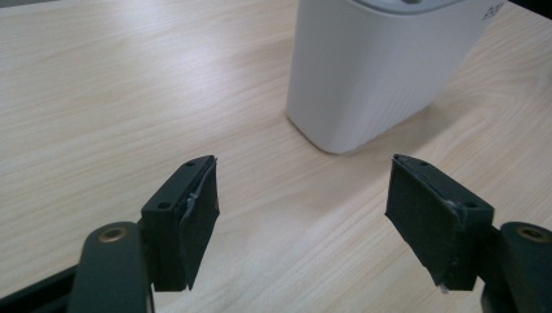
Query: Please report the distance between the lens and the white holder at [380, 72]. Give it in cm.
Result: 15.5cm
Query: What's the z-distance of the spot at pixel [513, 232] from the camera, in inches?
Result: 2.5in
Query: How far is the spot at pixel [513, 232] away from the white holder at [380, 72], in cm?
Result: 11.2cm
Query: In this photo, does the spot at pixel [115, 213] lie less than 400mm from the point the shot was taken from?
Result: yes
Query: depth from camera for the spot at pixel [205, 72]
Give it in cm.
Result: 26.3cm
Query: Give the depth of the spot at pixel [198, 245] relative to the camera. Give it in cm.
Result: 8.1cm
